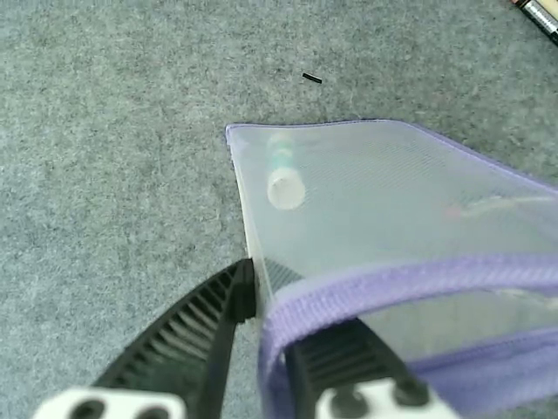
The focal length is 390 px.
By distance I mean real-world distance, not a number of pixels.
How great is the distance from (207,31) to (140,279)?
0.610 feet

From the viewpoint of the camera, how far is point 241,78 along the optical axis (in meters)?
0.29

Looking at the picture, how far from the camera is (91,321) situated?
27.5cm

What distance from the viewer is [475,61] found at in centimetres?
29.1

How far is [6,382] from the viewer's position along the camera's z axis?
271 mm

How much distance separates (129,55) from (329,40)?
147 mm

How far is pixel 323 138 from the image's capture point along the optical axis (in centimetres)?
26.5

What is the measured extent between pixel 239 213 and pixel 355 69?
0.14 m

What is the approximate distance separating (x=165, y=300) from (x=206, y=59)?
0.18 m

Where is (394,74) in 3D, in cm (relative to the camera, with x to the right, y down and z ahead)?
(8.6, -9.8, 29.0)

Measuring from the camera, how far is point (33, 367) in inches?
10.71

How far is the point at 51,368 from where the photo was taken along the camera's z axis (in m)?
0.27

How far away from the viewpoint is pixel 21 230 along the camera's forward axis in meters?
0.28

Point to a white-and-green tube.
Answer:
(283, 175)

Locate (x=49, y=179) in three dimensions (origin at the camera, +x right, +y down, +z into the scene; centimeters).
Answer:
(-16.3, -2.1, 28.2)
